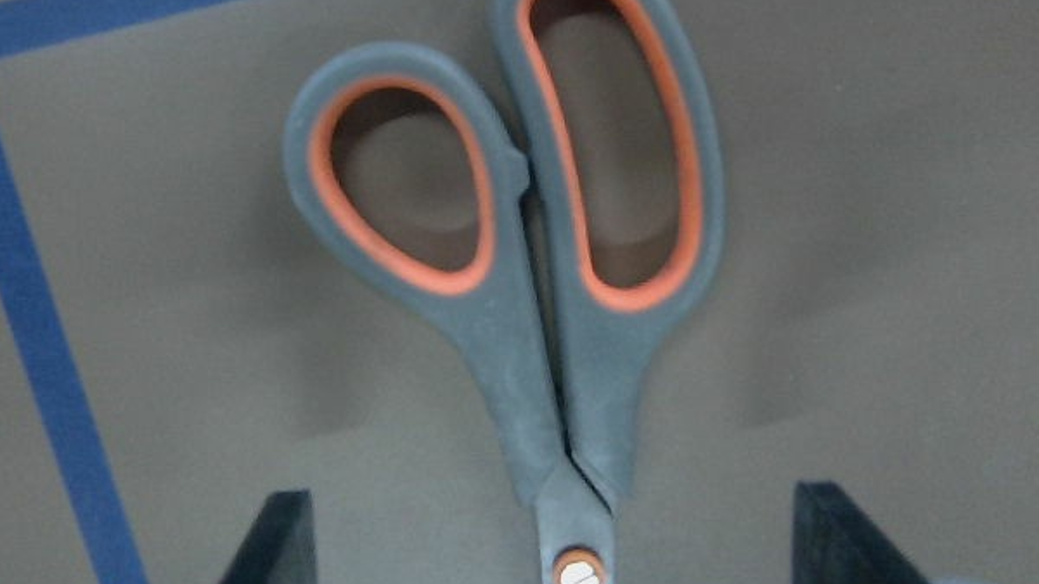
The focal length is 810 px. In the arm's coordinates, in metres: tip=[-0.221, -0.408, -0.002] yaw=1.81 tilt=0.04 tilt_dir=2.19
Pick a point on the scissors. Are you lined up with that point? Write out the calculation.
Scissors: at (572, 449)
Where the gripper would land: (548, 509)
Error right in the image ≈ 0.004 m
Error up in the image ≈ 0.013 m
Image right, in the arm's axes = (cos(yaw), sin(yaw)) = (cos(1.81), sin(1.81)) = (-0.237, 0.972)
Image up, in the arm's axes = (-sin(yaw), cos(yaw)) = (-0.972, -0.237)
Move = error right * image right + error up * image up = 0.004 * (-0.237, 0.972) + 0.013 * (-0.972, -0.237) = (-0.014, 0.001) m
Goal = tip + move = (-0.221, -0.408) + (-0.014, 0.001) = (-0.235, -0.407) m
Length of the move = sqrt((-0.014)^2 + 0.001^2) = 0.014 m
Lined up (within 0.02 m)? 0.014 < 0.02, so yes
